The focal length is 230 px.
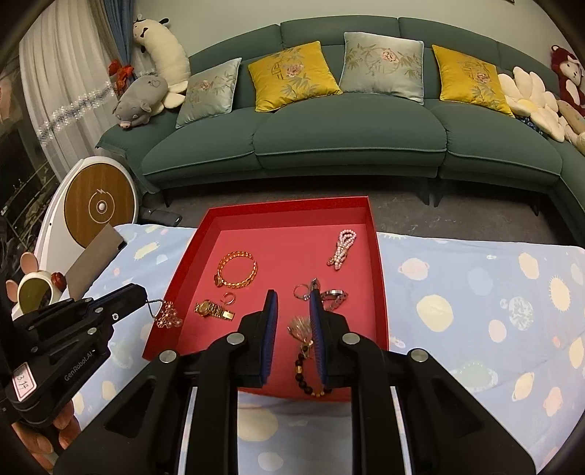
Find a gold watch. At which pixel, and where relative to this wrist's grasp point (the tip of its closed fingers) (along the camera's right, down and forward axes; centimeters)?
(214, 310), offset (-9.5, 5.2, 12.1)

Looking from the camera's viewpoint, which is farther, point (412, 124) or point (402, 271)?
point (412, 124)

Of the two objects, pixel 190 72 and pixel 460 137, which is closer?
pixel 460 137

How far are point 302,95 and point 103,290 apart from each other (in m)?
1.042

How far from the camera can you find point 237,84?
1.050 meters

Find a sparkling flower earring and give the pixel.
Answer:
[167,314]

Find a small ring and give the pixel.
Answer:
(229, 298)

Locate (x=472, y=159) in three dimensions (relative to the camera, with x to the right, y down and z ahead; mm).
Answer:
(622, -269, 556)

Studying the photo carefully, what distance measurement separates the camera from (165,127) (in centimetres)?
108.7

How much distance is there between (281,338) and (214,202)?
3.532 ft

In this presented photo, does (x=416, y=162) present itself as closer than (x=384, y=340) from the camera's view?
No

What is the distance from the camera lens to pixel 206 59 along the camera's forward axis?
110.4 cm

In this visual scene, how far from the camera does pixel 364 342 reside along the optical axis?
7.0 cm

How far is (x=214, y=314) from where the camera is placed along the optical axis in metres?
0.252

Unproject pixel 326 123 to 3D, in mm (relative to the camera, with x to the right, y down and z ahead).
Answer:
(118, -394, 704)

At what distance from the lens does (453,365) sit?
156 mm

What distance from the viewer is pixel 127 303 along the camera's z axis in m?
0.129

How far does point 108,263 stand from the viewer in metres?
0.374

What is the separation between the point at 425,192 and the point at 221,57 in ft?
4.792

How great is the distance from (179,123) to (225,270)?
124.5 cm
